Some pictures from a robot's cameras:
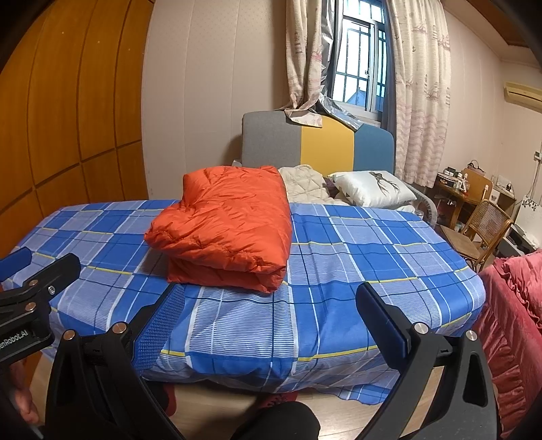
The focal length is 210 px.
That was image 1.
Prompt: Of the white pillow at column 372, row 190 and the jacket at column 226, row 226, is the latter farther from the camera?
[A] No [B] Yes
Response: A

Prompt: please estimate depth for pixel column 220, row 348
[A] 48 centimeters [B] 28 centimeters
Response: B

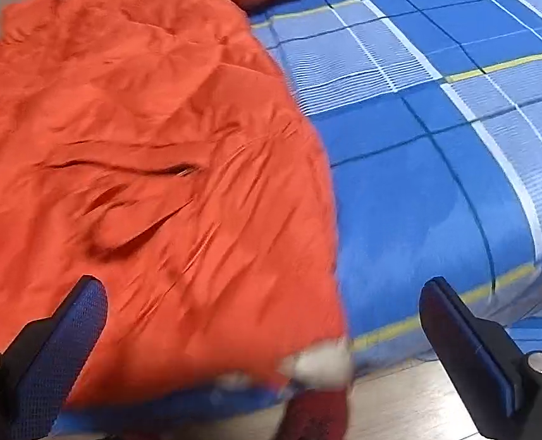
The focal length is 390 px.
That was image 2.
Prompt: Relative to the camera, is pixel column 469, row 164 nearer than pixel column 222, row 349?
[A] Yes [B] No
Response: B

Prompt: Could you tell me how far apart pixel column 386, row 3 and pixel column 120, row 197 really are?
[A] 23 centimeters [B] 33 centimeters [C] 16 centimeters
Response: B

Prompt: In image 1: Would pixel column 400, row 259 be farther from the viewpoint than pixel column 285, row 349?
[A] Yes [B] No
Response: A

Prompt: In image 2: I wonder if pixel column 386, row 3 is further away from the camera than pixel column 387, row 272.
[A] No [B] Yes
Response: B

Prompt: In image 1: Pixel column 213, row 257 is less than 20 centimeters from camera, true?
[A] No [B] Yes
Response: A

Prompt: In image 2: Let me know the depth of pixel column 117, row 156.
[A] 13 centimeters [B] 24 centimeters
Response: B

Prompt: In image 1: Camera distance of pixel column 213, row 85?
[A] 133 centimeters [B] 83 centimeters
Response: A

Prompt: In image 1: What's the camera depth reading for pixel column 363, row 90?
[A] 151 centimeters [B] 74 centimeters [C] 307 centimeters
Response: A

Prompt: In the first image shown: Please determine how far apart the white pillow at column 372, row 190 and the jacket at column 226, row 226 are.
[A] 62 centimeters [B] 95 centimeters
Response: B

